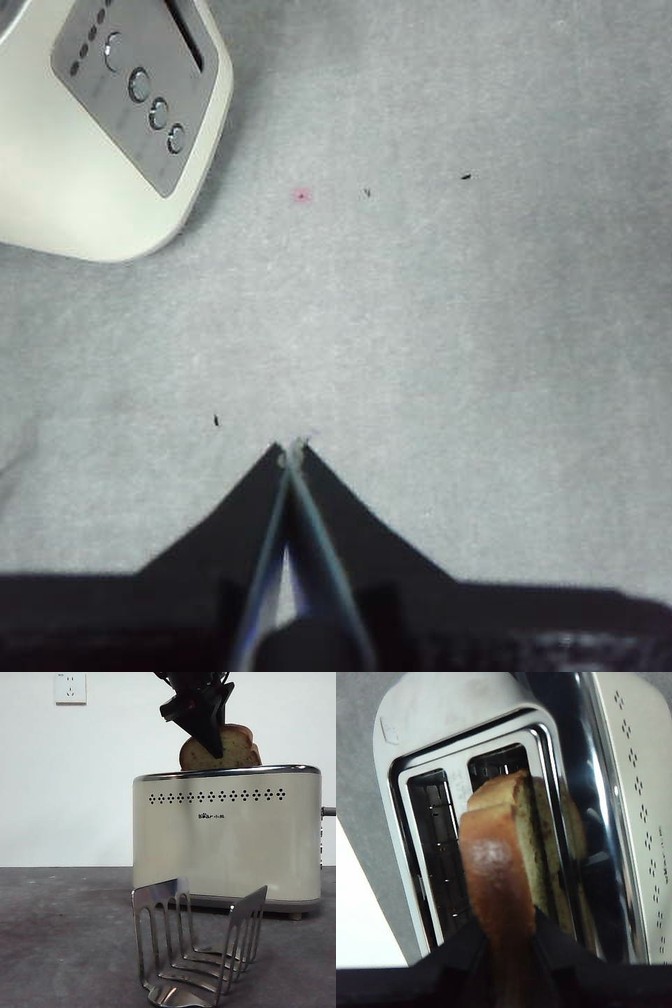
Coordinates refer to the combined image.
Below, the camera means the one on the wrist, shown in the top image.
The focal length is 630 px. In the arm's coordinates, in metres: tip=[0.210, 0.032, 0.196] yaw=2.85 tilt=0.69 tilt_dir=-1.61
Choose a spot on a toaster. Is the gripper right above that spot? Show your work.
Toaster: at (25, 154)
Going straight down, the gripper lands at: (372, 497)
Error right in the picture ≈ -0.113 m
Error up in the picture ≈ 0.115 m
Picture right, in the arm's axes = (cos(yaw), sin(yaw)) = (cos(2.85), sin(2.85)) = (-0.958, 0.287)
Picture up, in the arm's axes = (-sin(yaw), cos(yaw)) = (-0.287, -0.958)
Move = error right × picture right + error up × picture up = -0.113 × (-0.958, 0.287) + 0.115 × (-0.287, -0.958) = (0.075, -0.143) m
Goal = tip + move = (0.210, 0.032) + (0.075, -0.143) = (0.285, -0.111) m
Length of the move = √(0.075² + (-0.143)²) = 0.161 m
Lined up (within 0.02 m)? 0.161 ≥ 0.02, so no
